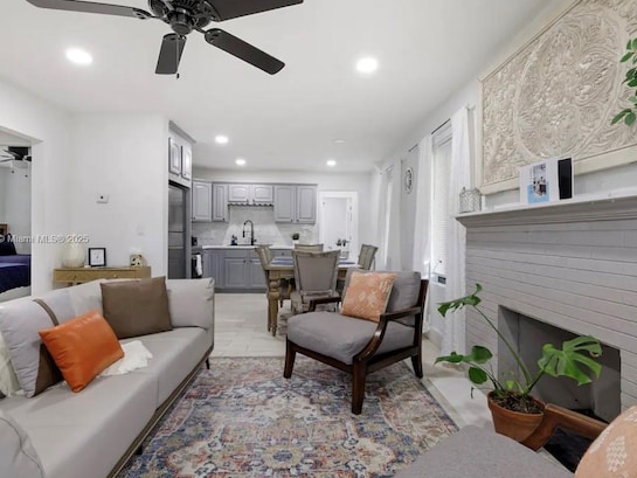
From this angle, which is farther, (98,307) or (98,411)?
(98,307)

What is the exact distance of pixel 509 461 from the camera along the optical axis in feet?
3.47

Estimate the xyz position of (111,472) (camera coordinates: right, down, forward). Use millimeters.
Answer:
(-815, 921, 1332)

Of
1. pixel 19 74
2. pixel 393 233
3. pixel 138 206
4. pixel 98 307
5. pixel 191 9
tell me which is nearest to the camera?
pixel 191 9

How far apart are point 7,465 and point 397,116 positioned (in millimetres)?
4063

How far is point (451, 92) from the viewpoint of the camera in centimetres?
330

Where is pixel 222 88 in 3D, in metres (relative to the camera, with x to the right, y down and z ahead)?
(-0.91, -1.43, 3.22)

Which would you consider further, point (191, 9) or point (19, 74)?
point (19, 74)

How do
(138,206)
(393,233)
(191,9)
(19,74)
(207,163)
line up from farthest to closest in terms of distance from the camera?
1. (207,163)
2. (393,233)
3. (138,206)
4. (19,74)
5. (191,9)

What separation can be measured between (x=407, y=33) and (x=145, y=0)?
1654mm

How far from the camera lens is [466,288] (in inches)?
111

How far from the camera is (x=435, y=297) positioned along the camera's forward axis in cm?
380

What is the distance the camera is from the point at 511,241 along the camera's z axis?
88.7 inches

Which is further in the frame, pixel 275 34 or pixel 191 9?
pixel 275 34

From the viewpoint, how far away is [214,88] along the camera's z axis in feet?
10.6

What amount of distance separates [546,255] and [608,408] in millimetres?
1048

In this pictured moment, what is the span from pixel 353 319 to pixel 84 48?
9.57 feet

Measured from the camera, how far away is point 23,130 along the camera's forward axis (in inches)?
131

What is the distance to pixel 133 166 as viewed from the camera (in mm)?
4011

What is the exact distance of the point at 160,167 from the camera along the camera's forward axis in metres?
4.04

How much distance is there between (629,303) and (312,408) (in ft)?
5.91

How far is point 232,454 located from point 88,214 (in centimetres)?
350

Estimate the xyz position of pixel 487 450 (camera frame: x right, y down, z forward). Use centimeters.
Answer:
(55, 69, 111)
